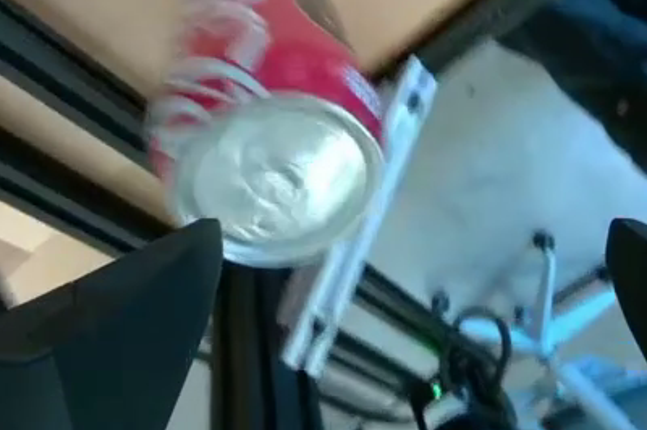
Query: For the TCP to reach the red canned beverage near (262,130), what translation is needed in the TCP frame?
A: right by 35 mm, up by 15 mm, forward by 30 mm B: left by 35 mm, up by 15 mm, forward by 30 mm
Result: B
